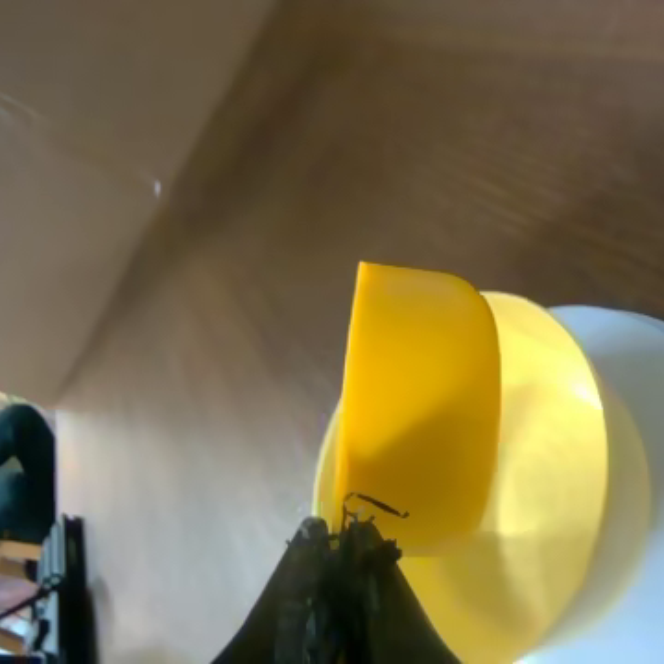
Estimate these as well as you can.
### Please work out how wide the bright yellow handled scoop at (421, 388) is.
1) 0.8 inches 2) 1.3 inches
2)

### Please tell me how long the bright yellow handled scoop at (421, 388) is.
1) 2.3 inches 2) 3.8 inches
1)

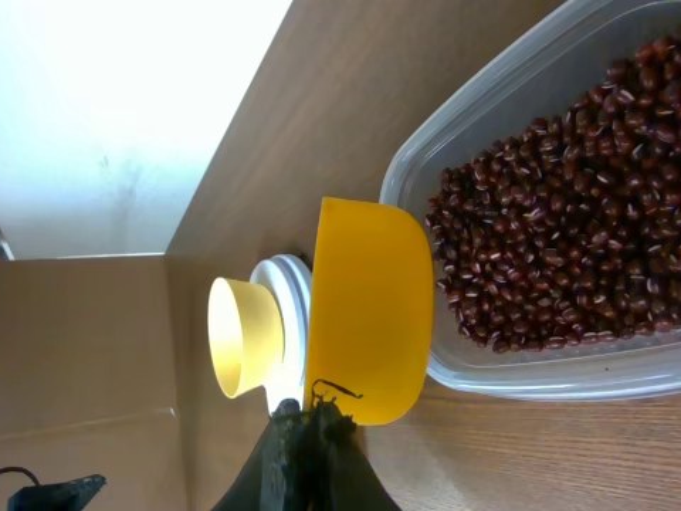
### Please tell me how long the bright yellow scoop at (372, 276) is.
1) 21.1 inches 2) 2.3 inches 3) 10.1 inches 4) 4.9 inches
2)

